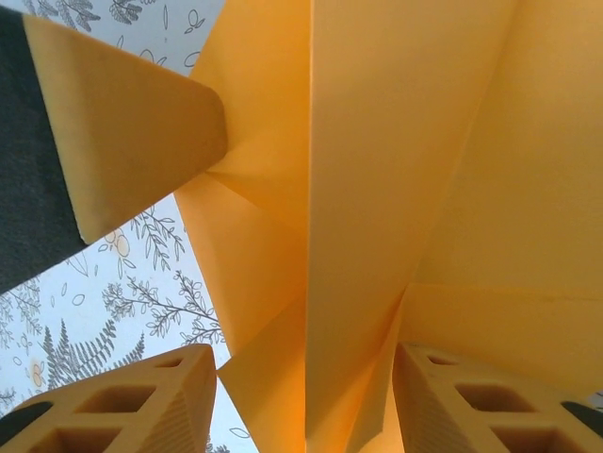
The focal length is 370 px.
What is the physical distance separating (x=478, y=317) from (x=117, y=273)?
0.150 meters

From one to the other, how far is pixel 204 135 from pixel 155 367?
51mm

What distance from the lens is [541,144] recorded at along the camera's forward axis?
75 mm

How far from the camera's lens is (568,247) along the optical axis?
73 millimetres

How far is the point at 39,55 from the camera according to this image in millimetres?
55

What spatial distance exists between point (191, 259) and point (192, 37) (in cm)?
8.1

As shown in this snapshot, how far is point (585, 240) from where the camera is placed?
0.072 m

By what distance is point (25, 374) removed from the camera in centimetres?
22.6

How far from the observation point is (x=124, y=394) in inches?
2.85

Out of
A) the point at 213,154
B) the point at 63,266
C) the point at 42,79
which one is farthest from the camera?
the point at 63,266

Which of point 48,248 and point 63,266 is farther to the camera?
point 63,266

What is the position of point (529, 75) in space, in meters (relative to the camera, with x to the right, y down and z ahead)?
(0.046, -0.030, 0.075)

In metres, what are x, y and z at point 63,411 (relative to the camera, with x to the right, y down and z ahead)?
(-0.040, 0.031, 0.062)

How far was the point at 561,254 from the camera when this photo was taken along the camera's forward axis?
7.4cm

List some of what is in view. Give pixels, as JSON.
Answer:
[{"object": "creased paper", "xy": [377, 189]}]

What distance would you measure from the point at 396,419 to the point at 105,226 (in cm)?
8.4

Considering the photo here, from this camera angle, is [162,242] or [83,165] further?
[162,242]

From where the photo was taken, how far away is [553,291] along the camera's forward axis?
0.245ft
